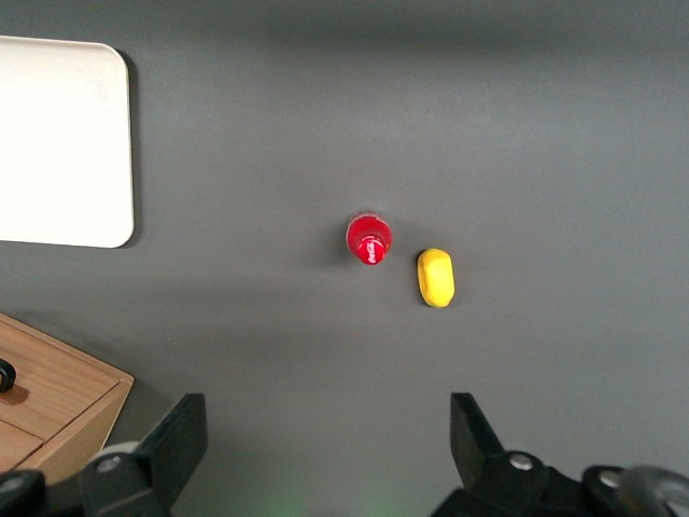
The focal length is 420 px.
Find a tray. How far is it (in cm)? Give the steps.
Location: (59, 140)
Edge pixels: (69, 41), (69, 245)
Size in the image = 245 − 41 = 204 px
Actual size ≈ 26.9 cm
Distance from the camera = focal length × actual size / size in the image = 420 × 26.9 / 204 = 55.4 cm
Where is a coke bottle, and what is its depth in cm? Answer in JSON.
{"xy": [368, 240], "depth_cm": 39.7}
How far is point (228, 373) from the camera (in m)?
0.620
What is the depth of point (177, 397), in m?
0.630
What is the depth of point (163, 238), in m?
0.582
